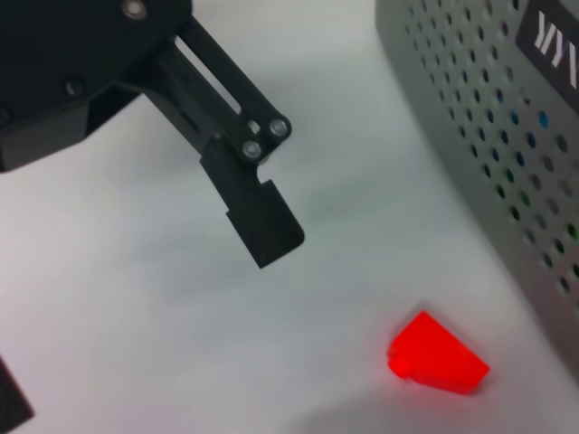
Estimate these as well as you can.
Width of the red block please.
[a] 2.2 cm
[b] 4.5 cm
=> a
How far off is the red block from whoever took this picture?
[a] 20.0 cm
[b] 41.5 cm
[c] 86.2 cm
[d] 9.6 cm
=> a
